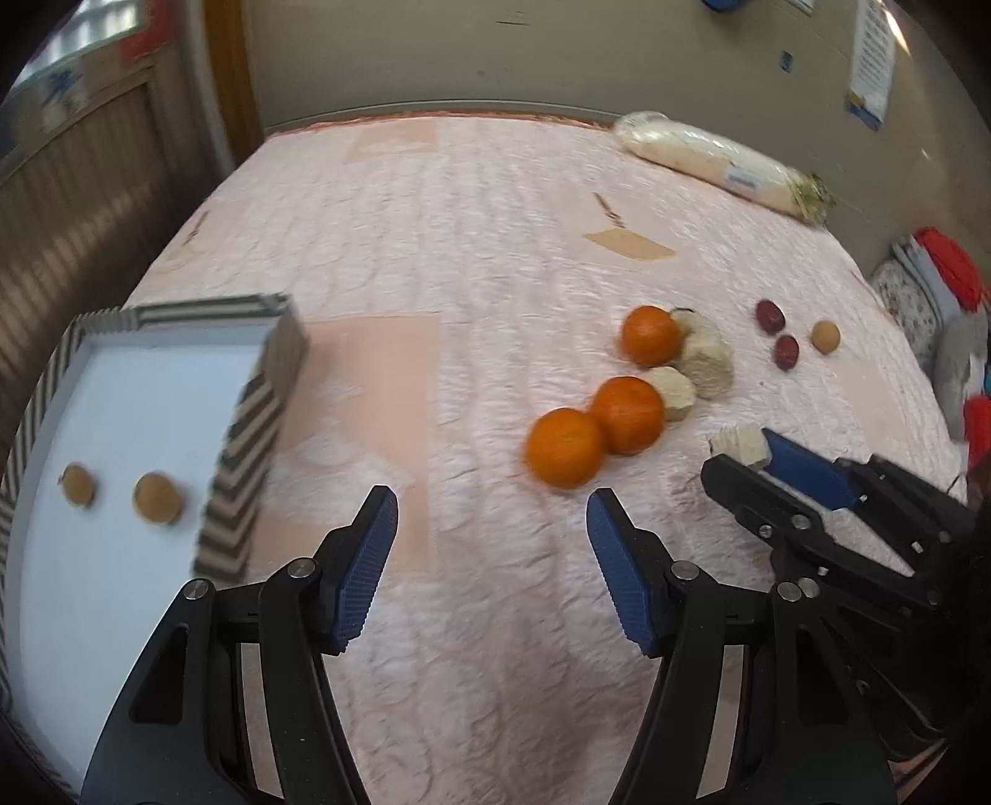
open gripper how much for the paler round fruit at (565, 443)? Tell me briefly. Somewhere near 30 mm.
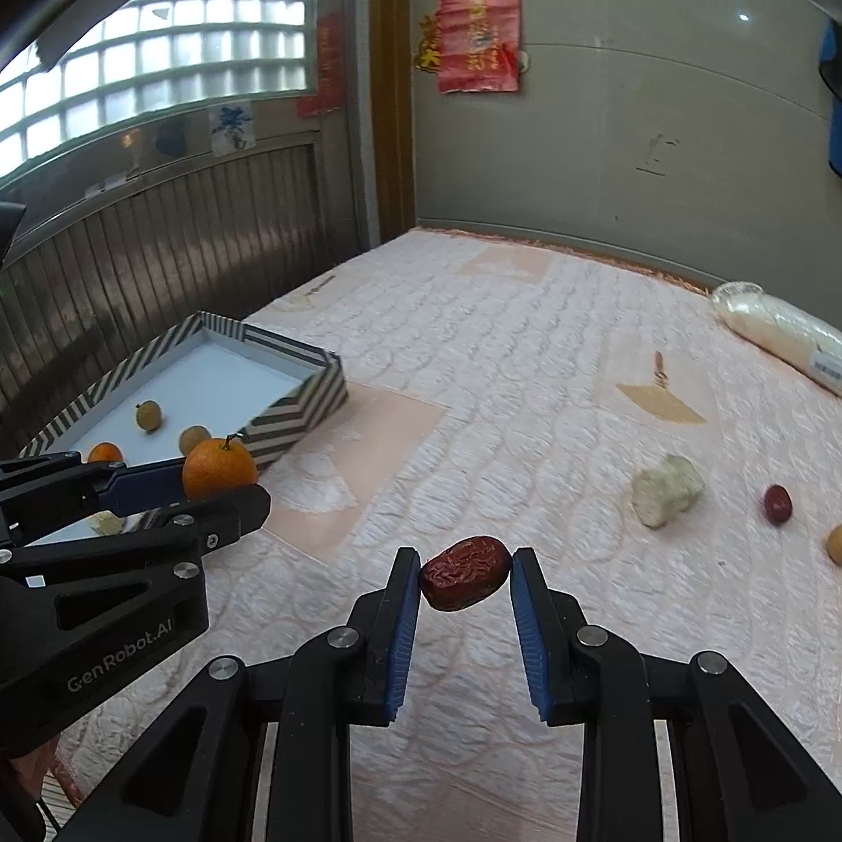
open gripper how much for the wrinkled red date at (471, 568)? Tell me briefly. Somewhere near 19 mm.
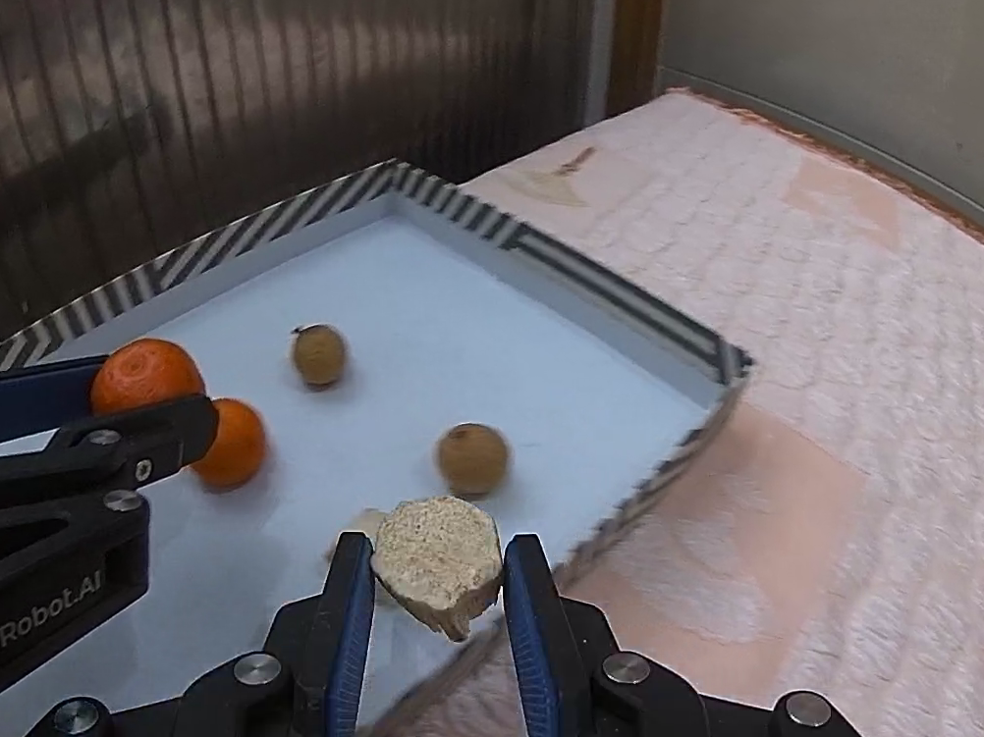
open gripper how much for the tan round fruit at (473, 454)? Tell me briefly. Somewhere near 24 mm.
